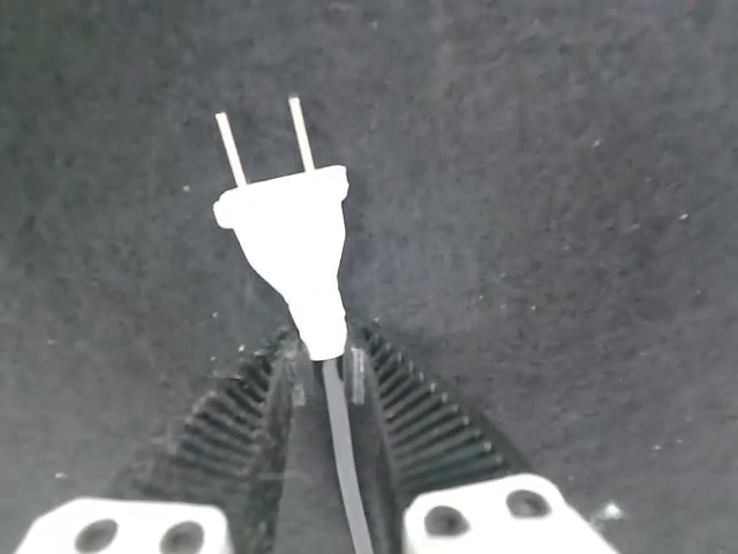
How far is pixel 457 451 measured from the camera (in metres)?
0.085

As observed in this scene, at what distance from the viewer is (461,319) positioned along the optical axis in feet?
0.396

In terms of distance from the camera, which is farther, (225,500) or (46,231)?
(46,231)

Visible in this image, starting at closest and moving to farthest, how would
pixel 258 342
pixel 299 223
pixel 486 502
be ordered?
pixel 486 502 < pixel 299 223 < pixel 258 342

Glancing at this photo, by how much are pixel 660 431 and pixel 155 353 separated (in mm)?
129

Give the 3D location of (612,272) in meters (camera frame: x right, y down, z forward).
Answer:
(0.057, 0.001, 0.119)

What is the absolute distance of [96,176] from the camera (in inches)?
4.01

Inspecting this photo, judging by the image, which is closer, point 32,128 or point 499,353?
point 32,128

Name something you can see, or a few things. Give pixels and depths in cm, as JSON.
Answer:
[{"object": "white two-prong plug", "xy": [290, 237], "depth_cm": 9.7}]

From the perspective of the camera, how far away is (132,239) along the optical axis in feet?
0.351

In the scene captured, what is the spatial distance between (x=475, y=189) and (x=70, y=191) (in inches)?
3.17

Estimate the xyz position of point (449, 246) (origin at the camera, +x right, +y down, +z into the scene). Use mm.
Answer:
(19, -5, 113)

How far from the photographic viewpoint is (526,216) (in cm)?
11.2

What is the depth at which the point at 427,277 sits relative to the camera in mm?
116

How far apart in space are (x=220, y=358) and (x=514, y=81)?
8.5 cm

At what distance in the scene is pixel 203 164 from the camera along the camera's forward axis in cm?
10.2

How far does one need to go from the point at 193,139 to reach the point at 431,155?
0.153ft

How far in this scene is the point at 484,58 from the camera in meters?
0.099
